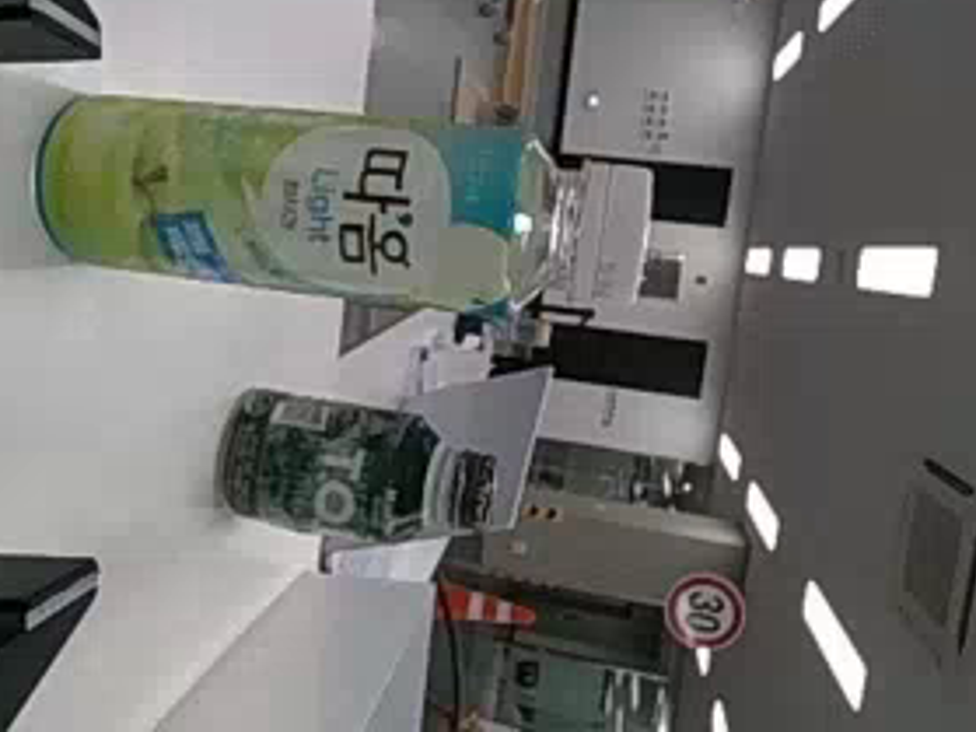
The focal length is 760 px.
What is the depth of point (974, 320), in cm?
367.3
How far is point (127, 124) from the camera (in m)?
0.22
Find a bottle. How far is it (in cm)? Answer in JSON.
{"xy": [334, 467], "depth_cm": 35.4}
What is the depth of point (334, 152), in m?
0.21
